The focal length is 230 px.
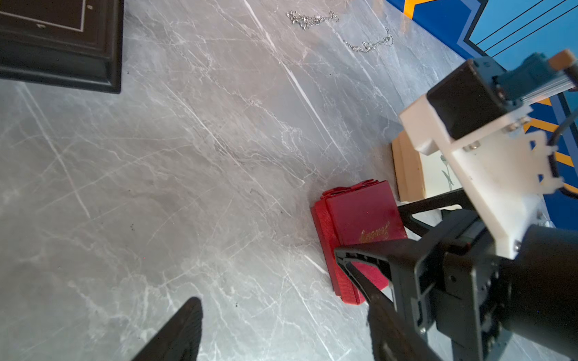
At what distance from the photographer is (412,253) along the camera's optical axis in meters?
0.125

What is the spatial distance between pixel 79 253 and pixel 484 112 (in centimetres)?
24.0

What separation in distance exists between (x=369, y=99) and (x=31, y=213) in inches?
13.56

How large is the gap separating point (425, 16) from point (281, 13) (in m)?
0.390

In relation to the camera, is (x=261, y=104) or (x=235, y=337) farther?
(x=261, y=104)

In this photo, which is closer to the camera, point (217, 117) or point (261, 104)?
point (217, 117)

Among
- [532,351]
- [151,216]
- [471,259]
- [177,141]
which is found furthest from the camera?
[532,351]

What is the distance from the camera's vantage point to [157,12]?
0.203 meters

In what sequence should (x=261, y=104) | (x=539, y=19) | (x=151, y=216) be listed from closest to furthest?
(x=151, y=216) → (x=261, y=104) → (x=539, y=19)

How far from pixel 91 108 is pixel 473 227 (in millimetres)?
260

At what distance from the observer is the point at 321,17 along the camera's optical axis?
1.030 feet

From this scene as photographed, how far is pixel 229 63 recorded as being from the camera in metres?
0.226

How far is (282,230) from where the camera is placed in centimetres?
21.0

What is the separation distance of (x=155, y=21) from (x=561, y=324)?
0.319 metres

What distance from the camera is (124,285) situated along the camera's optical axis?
14.9 cm

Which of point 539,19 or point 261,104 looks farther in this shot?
point 539,19

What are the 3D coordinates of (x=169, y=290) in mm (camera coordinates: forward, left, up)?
(159, 82, -71)

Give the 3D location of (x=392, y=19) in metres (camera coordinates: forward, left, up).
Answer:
(0.411, -0.184, 0.269)

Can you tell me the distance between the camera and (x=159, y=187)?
17.1 cm

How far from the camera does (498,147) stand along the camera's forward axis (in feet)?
0.441

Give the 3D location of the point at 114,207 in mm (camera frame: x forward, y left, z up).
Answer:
(155, 118, -17)

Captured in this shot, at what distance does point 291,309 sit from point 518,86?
0.661ft

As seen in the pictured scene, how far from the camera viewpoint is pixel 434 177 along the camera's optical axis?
0.283m
